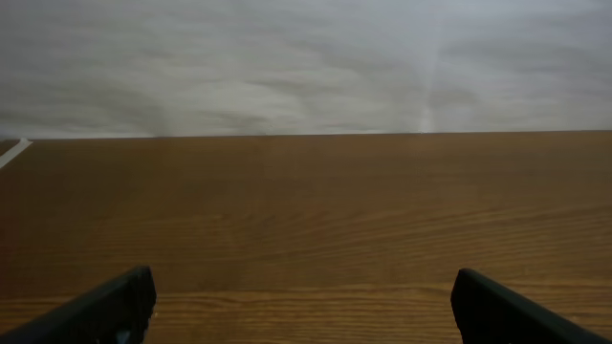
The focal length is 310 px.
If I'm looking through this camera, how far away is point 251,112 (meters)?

0.622 m.

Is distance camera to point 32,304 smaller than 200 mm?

Nope.

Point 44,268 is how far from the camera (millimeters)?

335 mm.

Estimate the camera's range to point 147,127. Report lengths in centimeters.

62.7 cm.

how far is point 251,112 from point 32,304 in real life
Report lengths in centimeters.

44.0 cm.

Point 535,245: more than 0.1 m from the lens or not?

Yep.

